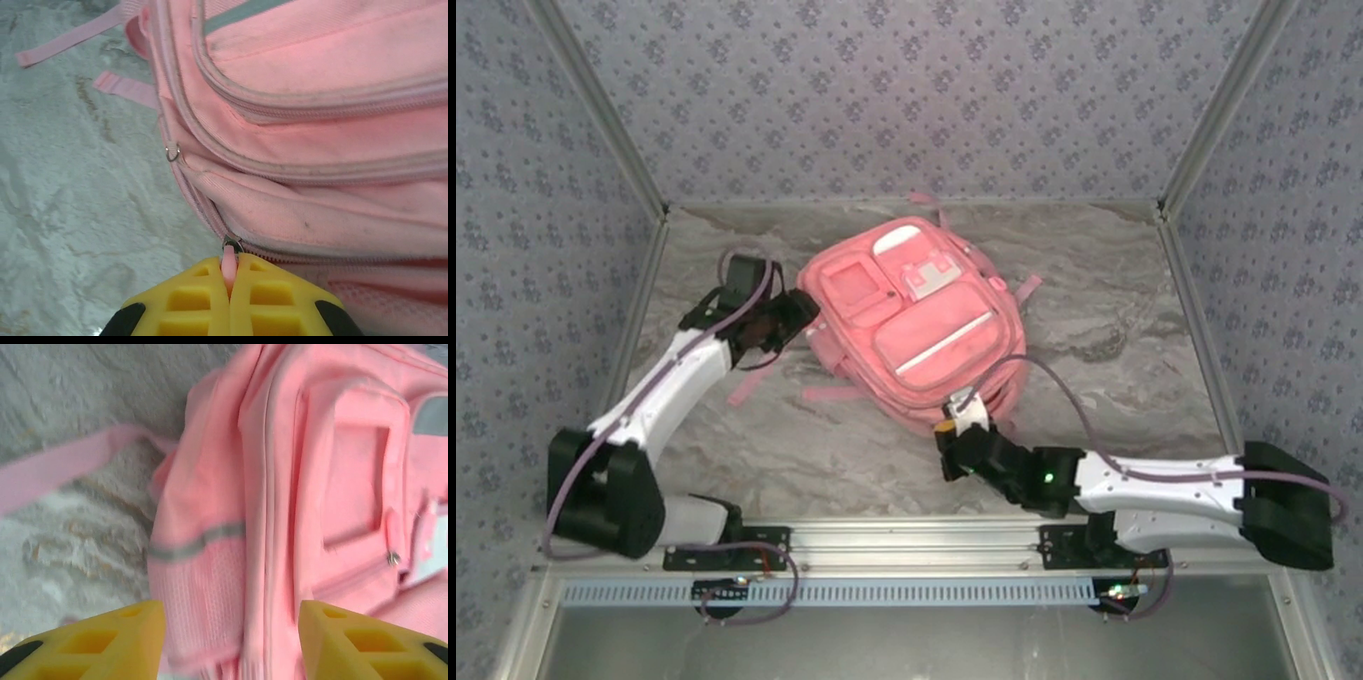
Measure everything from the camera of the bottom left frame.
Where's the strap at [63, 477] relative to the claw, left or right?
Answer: Left, as far as I can tell.
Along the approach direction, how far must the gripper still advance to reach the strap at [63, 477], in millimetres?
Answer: 107 mm forward.
